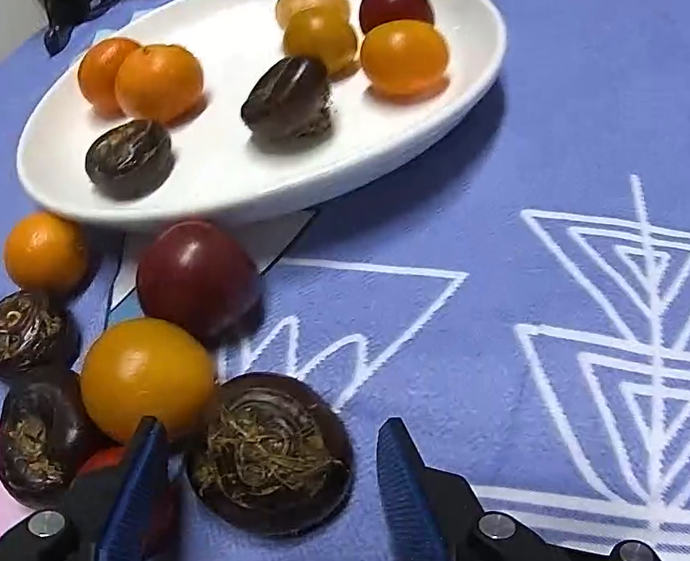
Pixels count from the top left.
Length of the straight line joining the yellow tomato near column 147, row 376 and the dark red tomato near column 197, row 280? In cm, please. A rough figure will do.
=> approximately 3 centimeters
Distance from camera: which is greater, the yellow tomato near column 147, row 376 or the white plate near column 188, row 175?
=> the white plate
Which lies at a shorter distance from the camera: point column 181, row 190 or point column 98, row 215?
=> point column 98, row 215
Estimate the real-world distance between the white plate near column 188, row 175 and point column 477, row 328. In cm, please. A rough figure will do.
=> approximately 14 centimeters
